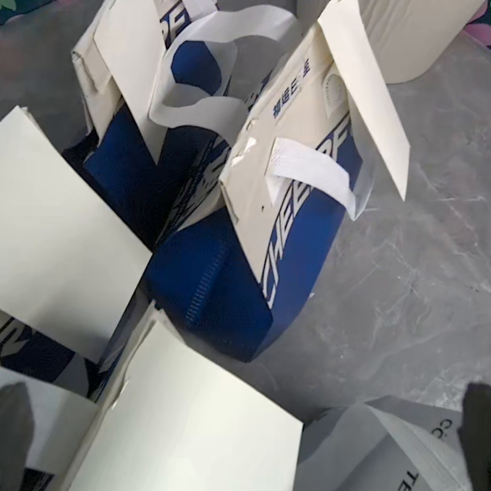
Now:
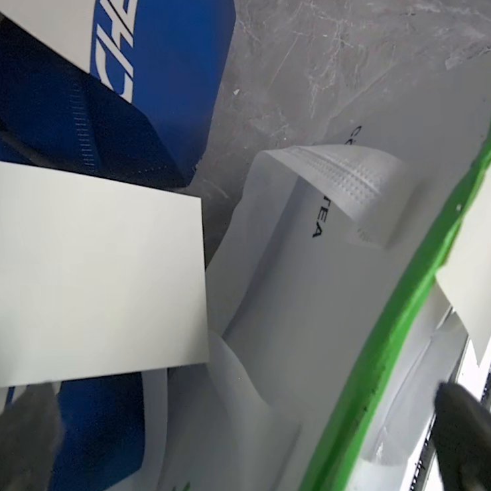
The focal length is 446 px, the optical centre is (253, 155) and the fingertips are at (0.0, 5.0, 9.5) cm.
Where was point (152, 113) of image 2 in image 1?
[275, 317]
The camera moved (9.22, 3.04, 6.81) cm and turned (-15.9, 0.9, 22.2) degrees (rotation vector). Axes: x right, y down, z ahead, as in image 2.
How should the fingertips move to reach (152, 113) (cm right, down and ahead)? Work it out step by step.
In image 1: (275, 317)
Lens distortion: small
With the camera's turn undone = (275, 317) rotated by (15.9, -0.9, -22.2) degrees = (300, 172)
Disparity in x = 300 − 152 = 148 px
Pixels from centre = 300 − 253 = 47 px
Depth = (focal length × move right − pixels from centre × move ahead) / disparity = (446 × 9.22 − 47 × 6.81) / 148 = (4112.12 − 320.07) / 148 = 3792.05 / 148 = 25.6 cm
Right of the camera = (x − centre x) × depth / focal length = (152 − 253) × 25.6 / 446 = -5.8 cm
Down from the camera = (y − centre y) × depth / focal length = (113 − 155) × 25.6 / 446 = -2.4 cm
From the fingertips = (right, down, depth) − fingertips = (-5.8, -2.4, 25.6) − (0.0, 5.0, 9.5) = (-5.8, -7.4, 16.1) cm
Would closing now pinch that exact spot? no
